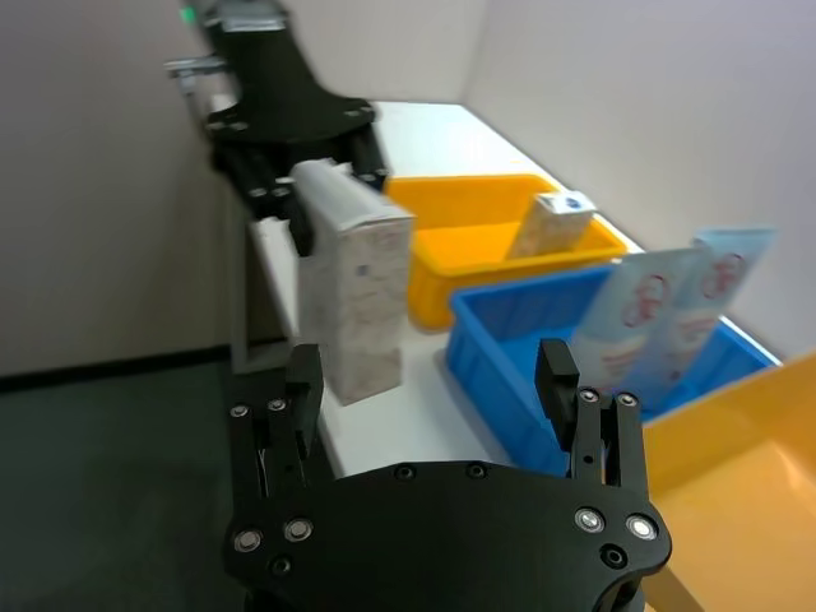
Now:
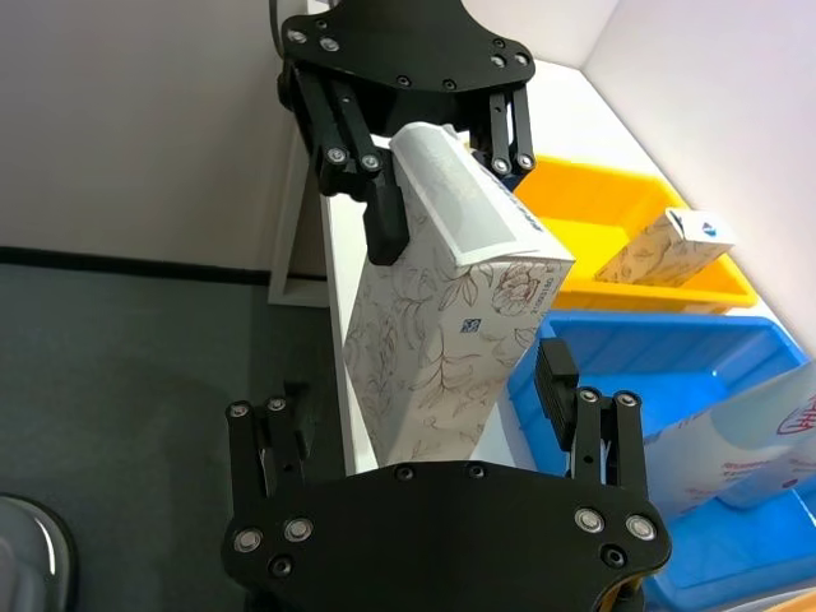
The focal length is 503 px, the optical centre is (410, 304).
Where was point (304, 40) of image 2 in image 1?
[221, 127]
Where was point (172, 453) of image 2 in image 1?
[172, 538]
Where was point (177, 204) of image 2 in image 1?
[127, 302]
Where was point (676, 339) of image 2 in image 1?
[571, 292]
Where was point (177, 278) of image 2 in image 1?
[140, 374]
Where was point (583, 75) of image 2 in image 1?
[464, 108]
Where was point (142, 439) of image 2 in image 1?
[139, 533]
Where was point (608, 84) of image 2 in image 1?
[486, 110]
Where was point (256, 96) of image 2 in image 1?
[182, 187]
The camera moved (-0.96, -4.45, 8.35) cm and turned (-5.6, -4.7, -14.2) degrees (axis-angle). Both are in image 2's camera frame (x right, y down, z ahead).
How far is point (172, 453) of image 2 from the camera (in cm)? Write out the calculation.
In image 1: (172, 538)
Lens distortion: small
Corrected for the turn = (172, 538) rotated by (5.6, 4.7, 14.2) degrees = (187, 419)
Shift in y = 419 - 453 = -34 px
Pixels from centre = 419 - 304 = 115 px
Depth = (focal length · move down - pixels from centre · move ahead) / shift = (503 · (-4.45) - 115 · 8.35) / (-34) = (-2238.35 - 960.25) / (-34) = -3198.6 / (-34) = 94.1 cm
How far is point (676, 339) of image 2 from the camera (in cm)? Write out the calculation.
In image 1: (571, 292)
Lens distortion: small
Corrected for the turn = (571, 292) rotated by (5.6, 4.7, 14.2) degrees = (622, 288)
Shift in x = 622 - 676 = -54 px
Pixels from centre = 622 - 410 = 212 px
Depth = (focal length · move right - pixels from centre · move ahead) / shift = (503 · (-0.96) - 212 · 8.35) / (-54) = (-482.88 - 1770.2) / (-54) = -2253.08 / (-54) = 41.7 cm
